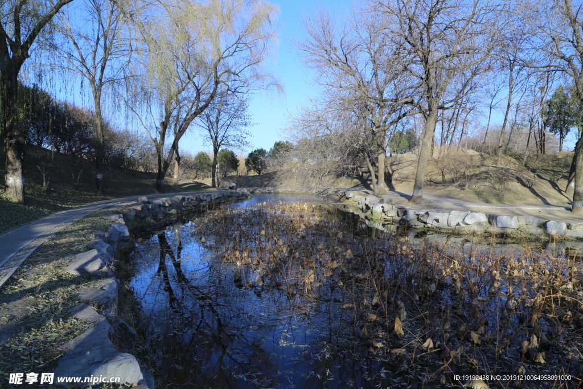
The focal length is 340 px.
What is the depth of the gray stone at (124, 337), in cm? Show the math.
Edge pixels: (122, 319), (122, 351)
Actual size ≈ 31.1 cm
Size in the image = 351 - 319 = 32 px
Distance from the camera = focal length * actual size / size in the image = 340 * 31.1 / 32 = 330.4 cm
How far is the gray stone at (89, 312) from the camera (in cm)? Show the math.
Edge pixels: (72, 309), (104, 319)
Actual size ≈ 33.0 cm
Size in the image = sqrt((104 - 72)^2 + (319 - 309)^2) = 34 px
Distance from the camera = focal length * actual size / size in the image = 340 * 33.0 / 34 = 330.0 cm
